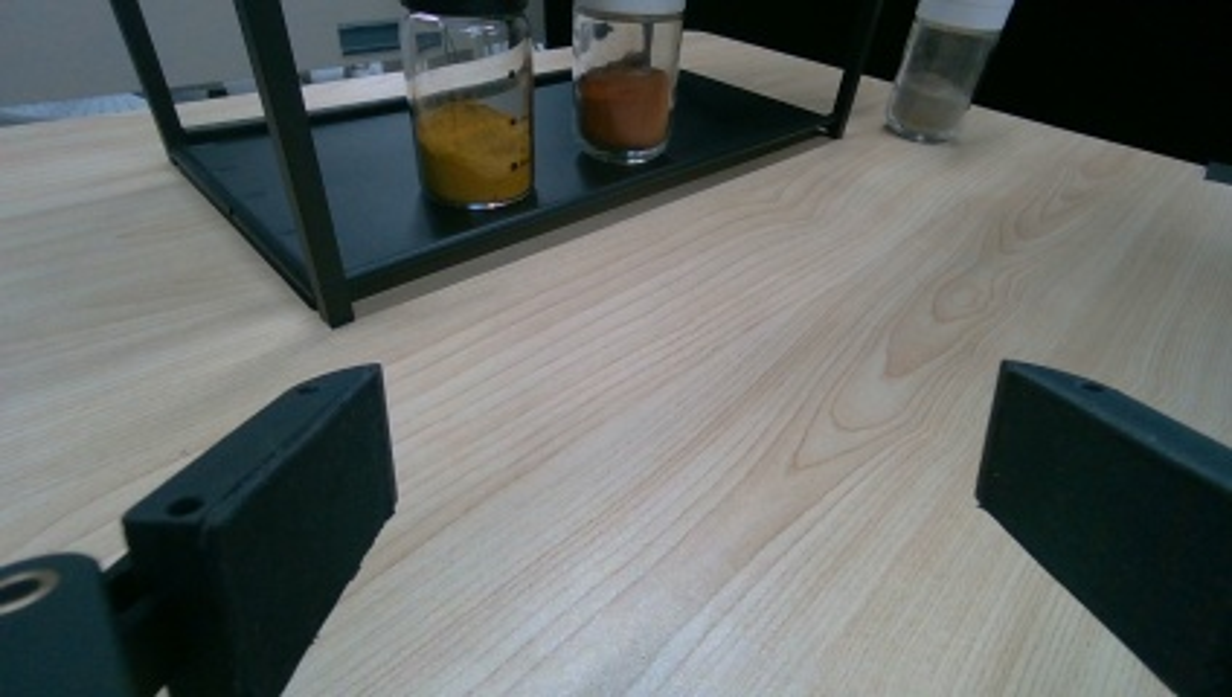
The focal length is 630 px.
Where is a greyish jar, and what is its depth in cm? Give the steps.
Location: (945, 68)
Endpoints: (905, 52), (980, 76)
Size in pixels = √((980 - 905)² + (76 - 52)²) = 79 px
True size ≈ 5.4 cm
Depth = focal length × true size / size in pixels = 630 × 5.4 / 79 = 43.1 cm
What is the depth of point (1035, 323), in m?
0.293
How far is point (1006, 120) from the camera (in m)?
0.545
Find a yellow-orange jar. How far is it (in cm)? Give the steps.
Location: (463, 111)
Endpoints: (411, 104), (530, 104)
Size in pixels = 530 - 411 = 119 px
True size ≈ 5.6 cm
Depth = focal length × true size / size in pixels = 630 × 5.6 / 119 = 29.6 cm
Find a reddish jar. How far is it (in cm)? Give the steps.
Location: (626, 79)
Endpoints: (573, 82), (675, 82)
Size in pixels = 675 - 573 = 102 px
True size ≈ 5.8 cm
Depth = focal length × true size / size in pixels = 630 × 5.8 / 102 = 35.8 cm
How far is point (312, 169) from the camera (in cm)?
20.1
